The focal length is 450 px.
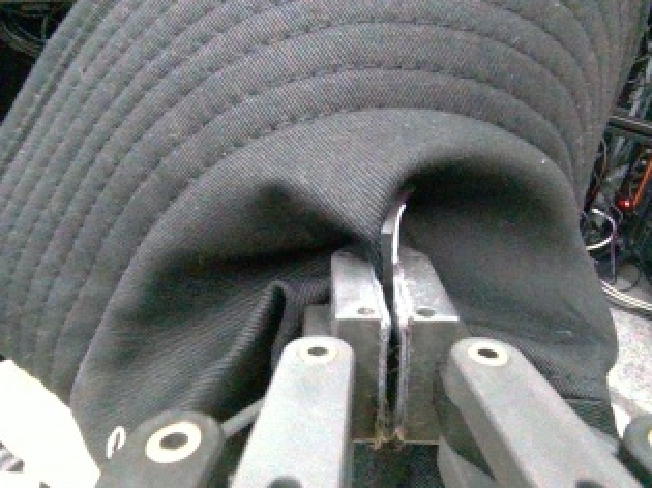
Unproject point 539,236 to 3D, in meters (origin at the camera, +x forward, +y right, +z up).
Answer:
(0.109, 0.052, 0.002)

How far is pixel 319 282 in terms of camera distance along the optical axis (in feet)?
0.317

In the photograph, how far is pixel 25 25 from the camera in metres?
0.785

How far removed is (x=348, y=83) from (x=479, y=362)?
0.062m

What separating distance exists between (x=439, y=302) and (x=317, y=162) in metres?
0.037

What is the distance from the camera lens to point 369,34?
3.88 inches

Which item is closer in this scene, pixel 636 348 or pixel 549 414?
pixel 549 414

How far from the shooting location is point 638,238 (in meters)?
1.661

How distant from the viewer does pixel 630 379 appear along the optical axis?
52.05 inches

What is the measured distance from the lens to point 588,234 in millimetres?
1539

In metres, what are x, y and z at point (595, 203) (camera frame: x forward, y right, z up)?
(1.535, 0.928, 0.139)

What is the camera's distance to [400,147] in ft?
0.300

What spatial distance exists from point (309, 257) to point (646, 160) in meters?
1.871

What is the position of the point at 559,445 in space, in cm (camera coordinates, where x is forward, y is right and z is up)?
(5.2, 2.8, -2.4)

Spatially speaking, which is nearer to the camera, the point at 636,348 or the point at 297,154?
the point at 297,154

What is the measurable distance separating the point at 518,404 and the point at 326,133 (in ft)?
0.204

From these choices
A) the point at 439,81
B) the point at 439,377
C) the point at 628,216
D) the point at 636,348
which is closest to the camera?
the point at 439,377

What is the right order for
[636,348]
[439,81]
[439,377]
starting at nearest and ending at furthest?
[439,377] → [439,81] → [636,348]

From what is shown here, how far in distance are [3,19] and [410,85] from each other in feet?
3.106

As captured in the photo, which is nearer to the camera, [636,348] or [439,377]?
[439,377]

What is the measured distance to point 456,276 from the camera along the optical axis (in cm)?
10.8

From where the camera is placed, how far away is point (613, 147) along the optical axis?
5.021 feet
